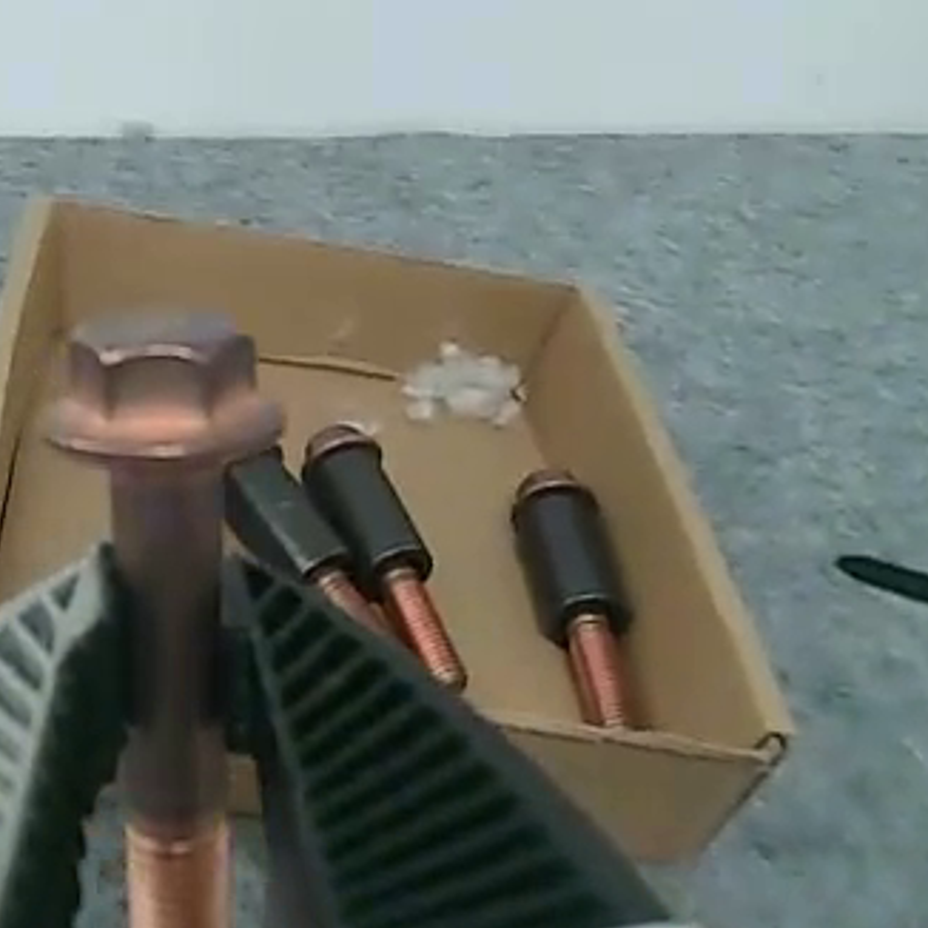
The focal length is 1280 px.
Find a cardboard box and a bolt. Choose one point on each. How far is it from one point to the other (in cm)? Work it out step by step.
Cardboard box: pixel (343, 320), depth ≈ 35.2 cm
Bolt: pixel (343, 471), depth ≈ 30.1 cm
Difference in the image plane ≈ 4.0 cm
Depth difference = 35.2 − 30.1 = 5.1 cm
Total distance = √(difference in the image plane² + depth difference²) = √(4.0² + 5.1²) = 6.5 cm
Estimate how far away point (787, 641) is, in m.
0.310
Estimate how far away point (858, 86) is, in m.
0.592
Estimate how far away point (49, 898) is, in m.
0.091
